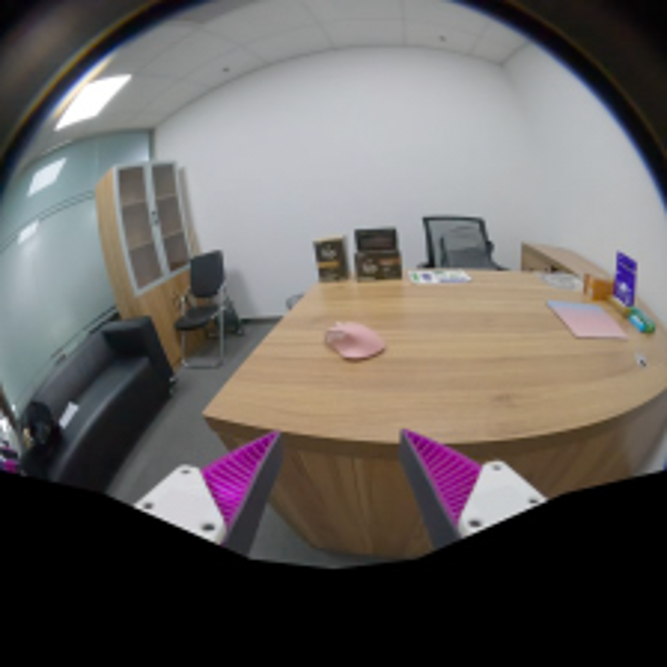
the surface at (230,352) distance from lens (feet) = 7.1
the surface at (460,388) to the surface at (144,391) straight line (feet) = 5.8
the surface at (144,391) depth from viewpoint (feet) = 4.4
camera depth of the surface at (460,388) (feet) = 1.1
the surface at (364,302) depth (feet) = 2.2
